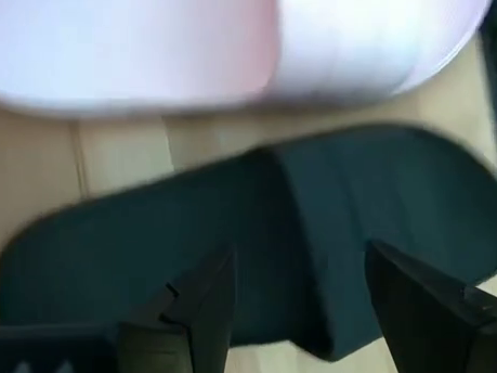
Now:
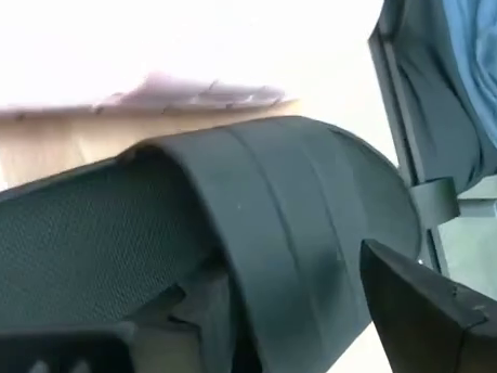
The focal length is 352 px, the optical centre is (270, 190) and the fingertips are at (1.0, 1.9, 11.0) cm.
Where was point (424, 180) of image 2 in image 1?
out of view
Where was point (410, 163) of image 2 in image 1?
out of view
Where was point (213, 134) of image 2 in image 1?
[310, 144]
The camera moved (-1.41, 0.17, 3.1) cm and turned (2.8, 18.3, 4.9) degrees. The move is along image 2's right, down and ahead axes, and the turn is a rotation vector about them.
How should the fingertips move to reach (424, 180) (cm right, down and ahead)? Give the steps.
In image 1: out of view, so can't triangulate
Depth ≈ 21.2 cm
Right of the camera = (x - centre x) × depth / focal length = (424 - 270) × 21.2 / 352 = 9.3 cm
Down from the camera = (y - centre y) × depth / focal length = (180 - 190) × 21.2 / 352 = -0.6 cm
Offset = (right, down, depth) - fingertips = (9.3, -0.6, 21.2) - (1.0, 1.9, 11.0) = (8.3, -2.5, 10.2) cm
If I closed now, would that point be between the fingertips? no
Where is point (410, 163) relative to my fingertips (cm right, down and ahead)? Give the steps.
In image 1: out of view, so can't triangulate
Depth ≈ 21.1 cm
Right of the camera = (x - centre x) × depth / focal length = (410 - 270) × 21.1 / 352 = 8.4 cm
Down from the camera = (y - centre y) × depth / focal length = (163 - 190) × 21.1 / 352 = -1.6 cm
Offset = (right, down, depth) - fingertips = (8.4, -1.6, 21.1) - (1.0, 1.9, 11.0) = (7.4, -3.5, 10.1) cm
If I closed now, would that point be between the fingertips? no
